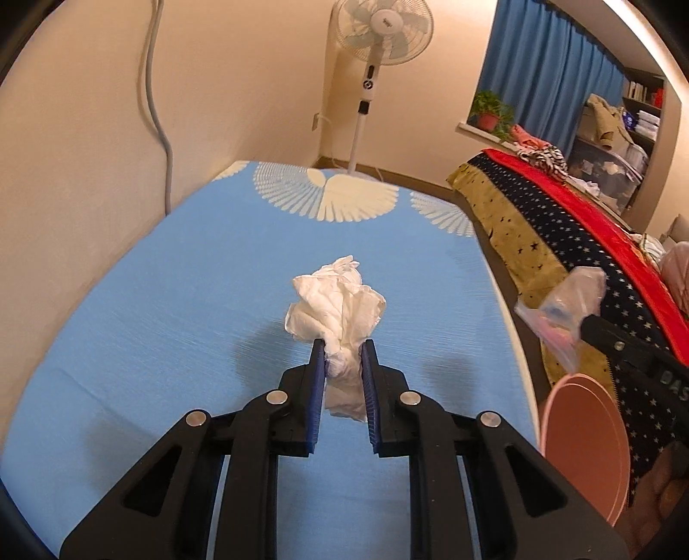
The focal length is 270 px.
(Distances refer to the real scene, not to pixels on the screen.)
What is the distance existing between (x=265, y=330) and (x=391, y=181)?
4.623ft

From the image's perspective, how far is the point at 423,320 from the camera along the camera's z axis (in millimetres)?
257

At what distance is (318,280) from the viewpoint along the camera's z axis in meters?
0.139

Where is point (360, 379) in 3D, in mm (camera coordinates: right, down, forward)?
(7, 45, 116)

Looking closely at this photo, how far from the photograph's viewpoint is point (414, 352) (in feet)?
0.740

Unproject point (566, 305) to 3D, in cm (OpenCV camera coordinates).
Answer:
(15.1, 1.6, 13.5)

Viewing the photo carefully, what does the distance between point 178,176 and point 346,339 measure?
35.7cm

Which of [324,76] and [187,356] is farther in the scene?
[324,76]

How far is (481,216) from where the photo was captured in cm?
80.6

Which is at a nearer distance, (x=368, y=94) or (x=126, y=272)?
(x=126, y=272)

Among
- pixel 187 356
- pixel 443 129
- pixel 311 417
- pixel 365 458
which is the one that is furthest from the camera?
pixel 443 129

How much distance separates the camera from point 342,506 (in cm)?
12.2

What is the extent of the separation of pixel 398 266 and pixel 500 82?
87.37 inches

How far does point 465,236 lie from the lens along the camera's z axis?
1.238 feet

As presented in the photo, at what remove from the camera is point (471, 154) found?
4.352 ft

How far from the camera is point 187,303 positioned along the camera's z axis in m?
0.216

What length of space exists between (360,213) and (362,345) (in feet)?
1.036

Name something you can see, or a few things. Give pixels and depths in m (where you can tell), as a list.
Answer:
- blue mattress [193,309]: 0.212 m
- grey cable [148,86]
- crumpled white tissue [338,301]: 0.133 m
